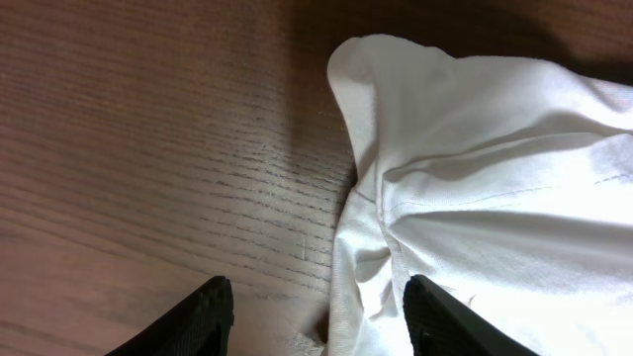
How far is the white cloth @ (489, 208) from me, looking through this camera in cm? Around 13.4 centimetres.
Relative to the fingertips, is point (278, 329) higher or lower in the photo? In the photo, point (278, 329) appears lower than the fingertips.
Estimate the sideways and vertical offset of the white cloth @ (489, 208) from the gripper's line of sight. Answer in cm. Move 7.2 centimetres right and 0.2 centimetres up to align with the white cloth @ (489, 208).
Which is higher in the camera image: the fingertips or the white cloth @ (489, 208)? In the camera image, the white cloth @ (489, 208) appears higher than the fingertips.
